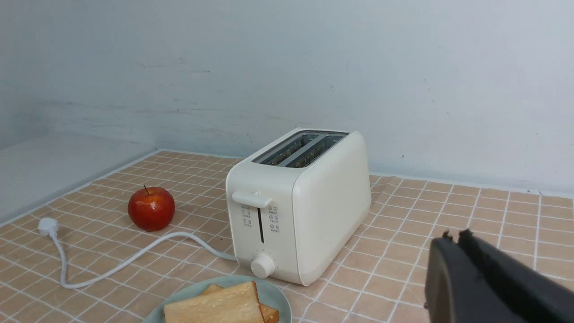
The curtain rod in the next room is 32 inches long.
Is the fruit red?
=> Yes, it's red.
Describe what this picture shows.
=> A white toaster stands on a brown surface marked with lines, with a red apple and a white cord beside it, a plate of bread in front and part of a dark gripper at the lower right.
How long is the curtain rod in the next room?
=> 32 inches
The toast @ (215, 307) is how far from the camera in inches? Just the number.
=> 18.9
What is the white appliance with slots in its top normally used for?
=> It's used for toasting slices of bread.
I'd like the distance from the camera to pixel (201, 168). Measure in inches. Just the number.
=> 42.0
